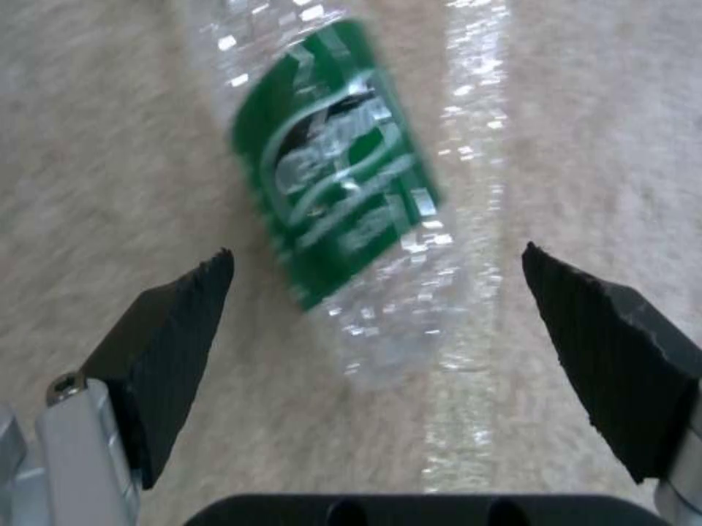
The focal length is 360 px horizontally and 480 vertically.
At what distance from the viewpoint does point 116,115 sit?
0.129 metres

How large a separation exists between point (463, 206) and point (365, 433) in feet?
0.321

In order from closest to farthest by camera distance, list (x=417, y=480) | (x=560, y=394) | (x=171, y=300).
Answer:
1. (x=171, y=300)
2. (x=417, y=480)
3. (x=560, y=394)

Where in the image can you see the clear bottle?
(344, 198)

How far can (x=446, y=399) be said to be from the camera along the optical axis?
172 mm

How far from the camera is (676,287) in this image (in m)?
0.248

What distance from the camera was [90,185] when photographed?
12.4cm

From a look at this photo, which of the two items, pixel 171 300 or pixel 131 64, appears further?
pixel 131 64

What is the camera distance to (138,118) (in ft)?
0.431

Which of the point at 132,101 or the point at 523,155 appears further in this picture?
the point at 523,155

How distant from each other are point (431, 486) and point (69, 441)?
14.7cm

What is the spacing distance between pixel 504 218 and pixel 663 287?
0.142 meters

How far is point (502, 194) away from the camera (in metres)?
0.194

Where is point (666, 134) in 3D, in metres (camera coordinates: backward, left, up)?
(-0.256, -0.227, 0.069)

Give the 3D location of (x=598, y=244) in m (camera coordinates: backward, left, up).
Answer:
(-0.220, -0.154, 0.008)

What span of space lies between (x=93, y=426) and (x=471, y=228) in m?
0.167

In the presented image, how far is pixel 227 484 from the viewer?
134 mm

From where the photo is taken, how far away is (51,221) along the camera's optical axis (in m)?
0.119
